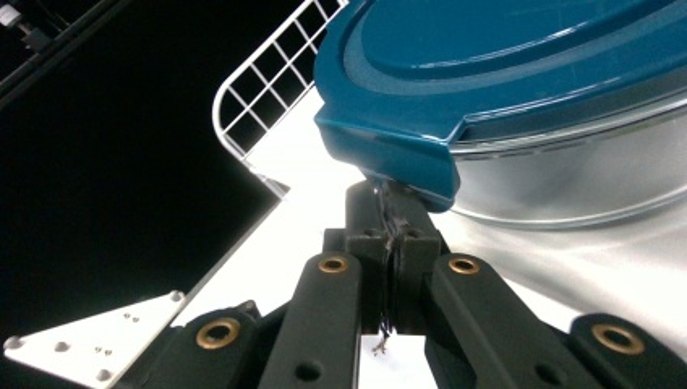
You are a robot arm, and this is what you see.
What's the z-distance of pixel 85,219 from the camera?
Estimated at 79.3 cm.
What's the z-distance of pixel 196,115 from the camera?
Estimated at 87.9 cm.
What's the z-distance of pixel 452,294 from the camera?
Estimated at 6.8 cm.
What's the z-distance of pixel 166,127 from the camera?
Estimated at 84.5 cm.
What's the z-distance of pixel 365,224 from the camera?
Estimated at 9.1 cm.
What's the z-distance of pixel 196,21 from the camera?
Estimated at 85.6 cm.
